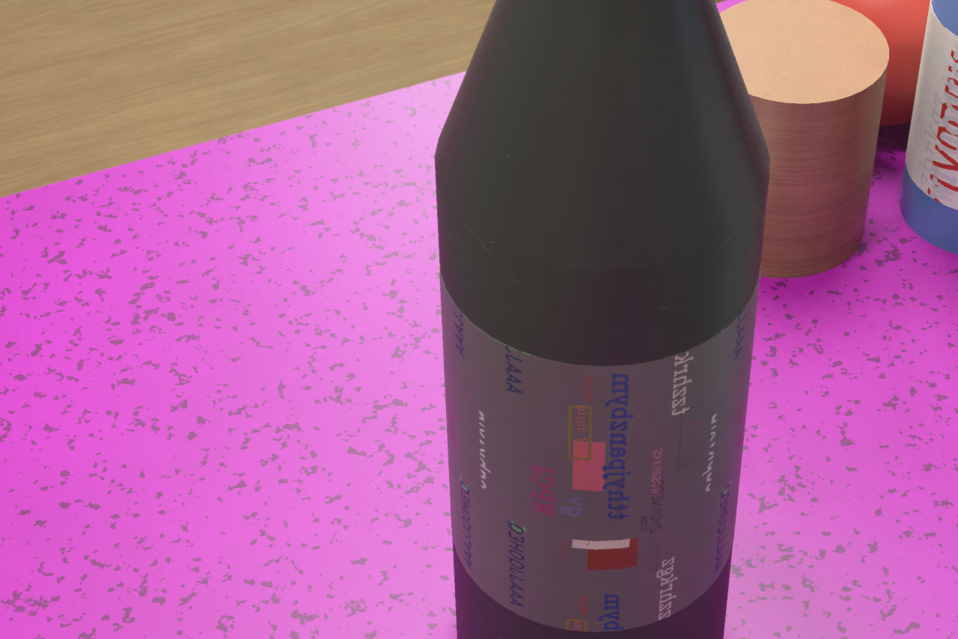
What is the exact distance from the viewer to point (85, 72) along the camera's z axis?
2082 mm

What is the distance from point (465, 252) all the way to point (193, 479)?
16.3 centimetres

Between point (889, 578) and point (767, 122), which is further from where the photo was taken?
point (767, 122)

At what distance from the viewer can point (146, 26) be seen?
214.0 centimetres

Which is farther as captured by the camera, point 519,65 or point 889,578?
point 889,578

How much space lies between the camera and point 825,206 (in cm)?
52.3

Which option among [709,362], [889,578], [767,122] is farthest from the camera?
[767,122]

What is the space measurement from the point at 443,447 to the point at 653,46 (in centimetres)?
19.3

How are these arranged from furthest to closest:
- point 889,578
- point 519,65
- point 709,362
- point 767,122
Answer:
point 767,122 → point 889,578 → point 709,362 → point 519,65

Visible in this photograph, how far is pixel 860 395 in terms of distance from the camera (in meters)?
0.506

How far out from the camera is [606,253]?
335 mm

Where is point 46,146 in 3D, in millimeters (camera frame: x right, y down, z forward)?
(-431, -173, 1992)

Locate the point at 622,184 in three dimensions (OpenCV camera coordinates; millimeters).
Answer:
(24, -22, 330)

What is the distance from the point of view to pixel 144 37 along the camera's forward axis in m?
2.125

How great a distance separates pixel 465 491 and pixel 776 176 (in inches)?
6.26

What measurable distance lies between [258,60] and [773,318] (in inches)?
63.61

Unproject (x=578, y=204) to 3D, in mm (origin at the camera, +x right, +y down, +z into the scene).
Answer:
(17, -19, 332)

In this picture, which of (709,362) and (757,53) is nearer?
(709,362)

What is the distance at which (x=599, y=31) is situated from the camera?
1.050 feet

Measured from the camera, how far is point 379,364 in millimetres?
518

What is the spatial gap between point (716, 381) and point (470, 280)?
0.165 ft

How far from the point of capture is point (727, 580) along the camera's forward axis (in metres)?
0.426

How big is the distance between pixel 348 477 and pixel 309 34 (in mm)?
1674
